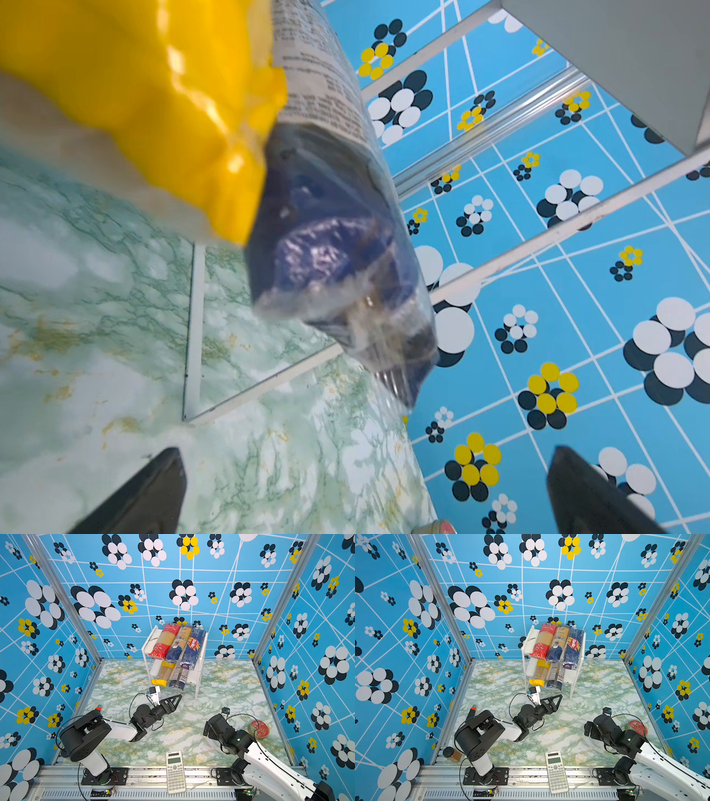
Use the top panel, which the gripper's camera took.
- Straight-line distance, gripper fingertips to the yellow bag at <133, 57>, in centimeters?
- Roughly 9.3 centimeters.
